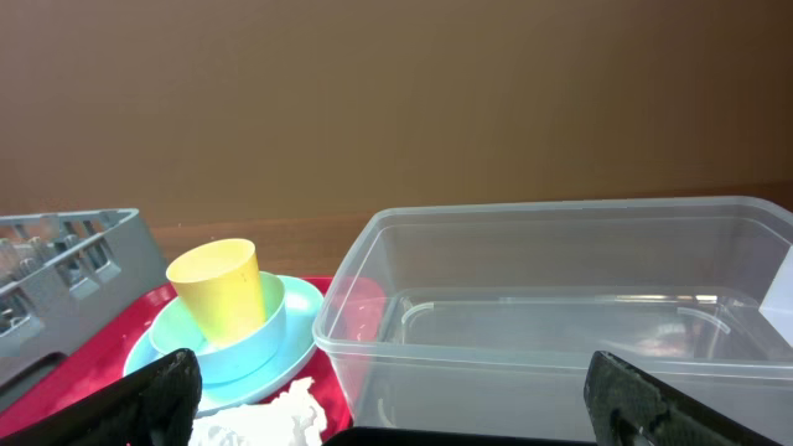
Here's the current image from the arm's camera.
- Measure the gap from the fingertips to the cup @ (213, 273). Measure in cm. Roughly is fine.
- Around 30 centimeters, I'd say.
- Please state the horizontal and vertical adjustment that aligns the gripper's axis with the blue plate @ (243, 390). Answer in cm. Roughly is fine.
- Go 12 centimeters to the left and 19 centimeters down.
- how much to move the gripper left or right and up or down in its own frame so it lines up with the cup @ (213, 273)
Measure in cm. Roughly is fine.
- To center the cup @ (213, 273) on the tool axis, the gripper moves 16 centimeters to the left and 12 centimeters down.
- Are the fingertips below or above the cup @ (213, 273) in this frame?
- In the frame, the fingertips are below the cup @ (213, 273).
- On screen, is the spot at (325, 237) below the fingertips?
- No.
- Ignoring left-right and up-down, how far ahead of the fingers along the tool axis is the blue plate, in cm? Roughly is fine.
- Looks like 16 centimeters.
